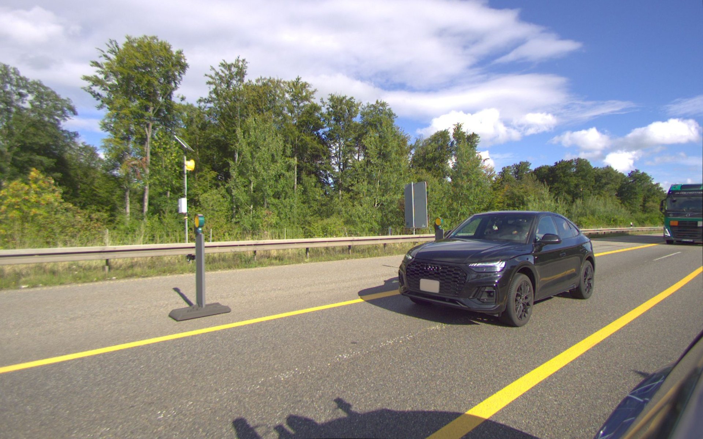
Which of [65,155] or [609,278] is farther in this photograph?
[65,155]

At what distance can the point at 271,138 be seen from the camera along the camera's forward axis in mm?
24898

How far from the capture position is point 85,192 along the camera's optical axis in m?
68.6

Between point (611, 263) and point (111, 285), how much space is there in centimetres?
1443

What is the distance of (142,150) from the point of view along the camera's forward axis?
50.4m

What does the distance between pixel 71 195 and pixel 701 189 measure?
7922 centimetres

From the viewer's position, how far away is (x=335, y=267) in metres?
10.5

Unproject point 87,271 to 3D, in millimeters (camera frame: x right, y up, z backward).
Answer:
(-6158, -1278, -8623)

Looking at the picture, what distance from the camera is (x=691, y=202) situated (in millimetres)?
24036

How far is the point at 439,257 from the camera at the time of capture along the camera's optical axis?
543cm

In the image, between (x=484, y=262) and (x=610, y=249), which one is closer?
(x=484, y=262)

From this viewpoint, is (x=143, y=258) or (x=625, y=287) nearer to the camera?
(x=625, y=287)

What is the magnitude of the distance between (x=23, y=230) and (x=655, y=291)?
21.4 meters

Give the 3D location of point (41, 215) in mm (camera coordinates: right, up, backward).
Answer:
(-13586, -3, -16192)

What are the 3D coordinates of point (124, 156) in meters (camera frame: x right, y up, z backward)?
(-29.37, 7.56, -48.03)

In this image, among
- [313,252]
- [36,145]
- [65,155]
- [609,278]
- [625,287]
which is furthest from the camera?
[65,155]

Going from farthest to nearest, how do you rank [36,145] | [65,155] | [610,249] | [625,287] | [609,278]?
[65,155] → [36,145] → [610,249] → [609,278] → [625,287]

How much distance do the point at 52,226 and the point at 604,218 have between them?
280ft

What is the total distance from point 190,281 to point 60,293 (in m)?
2.32

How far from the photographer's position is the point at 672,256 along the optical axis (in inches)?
574

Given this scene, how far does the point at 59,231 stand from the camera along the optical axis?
15.2 metres

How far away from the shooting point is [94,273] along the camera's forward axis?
8.59 meters

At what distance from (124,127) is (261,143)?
33488 millimetres
